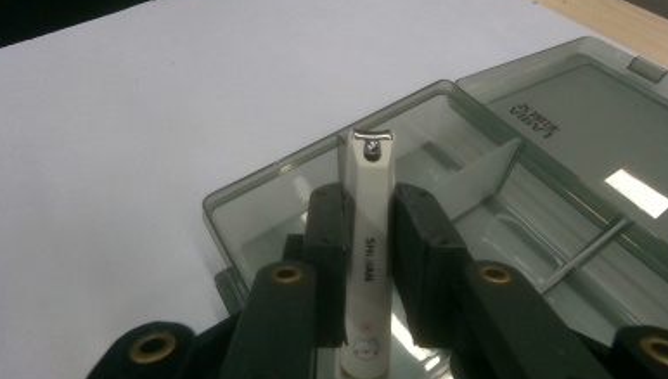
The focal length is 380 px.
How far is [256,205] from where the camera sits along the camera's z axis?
162 mm

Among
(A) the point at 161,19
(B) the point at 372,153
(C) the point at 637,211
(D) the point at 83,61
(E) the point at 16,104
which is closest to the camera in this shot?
(B) the point at 372,153

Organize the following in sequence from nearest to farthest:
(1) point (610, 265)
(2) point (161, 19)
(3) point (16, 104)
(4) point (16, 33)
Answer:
(1) point (610, 265) → (3) point (16, 104) → (2) point (161, 19) → (4) point (16, 33)

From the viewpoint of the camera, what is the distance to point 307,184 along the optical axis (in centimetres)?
17.1

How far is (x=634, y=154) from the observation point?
20.5 centimetres

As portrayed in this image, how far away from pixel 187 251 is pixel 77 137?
4.62 inches

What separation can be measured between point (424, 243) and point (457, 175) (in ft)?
0.283

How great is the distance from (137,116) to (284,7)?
0.147 m

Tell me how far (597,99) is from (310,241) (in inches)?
9.19

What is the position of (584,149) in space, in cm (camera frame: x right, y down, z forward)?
(13.9, -2.2, 20.8)

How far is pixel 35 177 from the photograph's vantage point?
213mm

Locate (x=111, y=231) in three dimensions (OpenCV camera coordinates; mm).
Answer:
(-114, 21, 191)

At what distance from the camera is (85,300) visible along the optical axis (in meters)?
0.170

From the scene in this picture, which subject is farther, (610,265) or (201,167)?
(201,167)

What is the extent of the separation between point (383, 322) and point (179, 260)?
0.409ft

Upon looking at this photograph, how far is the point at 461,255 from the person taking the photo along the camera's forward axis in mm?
71

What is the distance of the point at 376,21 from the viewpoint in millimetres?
288

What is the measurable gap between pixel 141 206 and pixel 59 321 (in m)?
0.062

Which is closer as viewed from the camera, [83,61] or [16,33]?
[83,61]

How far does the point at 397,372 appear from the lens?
149 millimetres

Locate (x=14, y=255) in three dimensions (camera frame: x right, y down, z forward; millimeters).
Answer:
(-158, 33, 185)

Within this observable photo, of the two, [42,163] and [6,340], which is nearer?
[6,340]

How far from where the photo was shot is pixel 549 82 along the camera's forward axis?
0.228 metres
